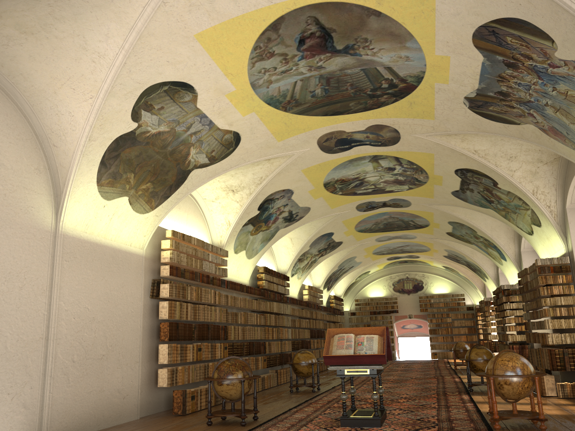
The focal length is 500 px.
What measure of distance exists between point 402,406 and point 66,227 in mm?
9059

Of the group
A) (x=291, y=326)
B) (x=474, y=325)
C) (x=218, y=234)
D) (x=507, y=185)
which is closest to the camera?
(x=507, y=185)

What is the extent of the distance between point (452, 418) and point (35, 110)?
10.5 m

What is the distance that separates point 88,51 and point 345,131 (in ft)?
24.6

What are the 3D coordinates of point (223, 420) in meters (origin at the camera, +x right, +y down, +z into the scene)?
(-1.47, 4.49, 11.45)

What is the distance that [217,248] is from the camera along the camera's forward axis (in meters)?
16.3

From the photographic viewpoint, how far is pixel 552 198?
14.6 meters

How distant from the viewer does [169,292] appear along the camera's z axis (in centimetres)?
1312

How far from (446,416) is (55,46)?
1062 centimetres

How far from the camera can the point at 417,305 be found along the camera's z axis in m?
39.6

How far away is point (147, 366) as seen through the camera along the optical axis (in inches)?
508

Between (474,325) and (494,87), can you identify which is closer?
(494,87)

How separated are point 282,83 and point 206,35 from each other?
2530mm

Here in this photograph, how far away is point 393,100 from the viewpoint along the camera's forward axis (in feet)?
40.1

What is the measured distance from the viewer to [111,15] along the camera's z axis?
8147 millimetres

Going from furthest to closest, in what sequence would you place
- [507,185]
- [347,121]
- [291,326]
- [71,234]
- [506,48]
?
[291,326] → [507,185] → [347,121] → [71,234] → [506,48]

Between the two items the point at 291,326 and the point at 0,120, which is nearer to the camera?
the point at 0,120

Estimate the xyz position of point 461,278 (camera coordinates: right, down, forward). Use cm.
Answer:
(1365, 418, 3910)

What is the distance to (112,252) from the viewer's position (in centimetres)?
1174

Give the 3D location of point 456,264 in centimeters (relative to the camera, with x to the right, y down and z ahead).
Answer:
(1232, 286, 3636)

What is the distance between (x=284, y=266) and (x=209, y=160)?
1234 cm

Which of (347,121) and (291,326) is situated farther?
(291,326)

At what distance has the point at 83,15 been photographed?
805cm
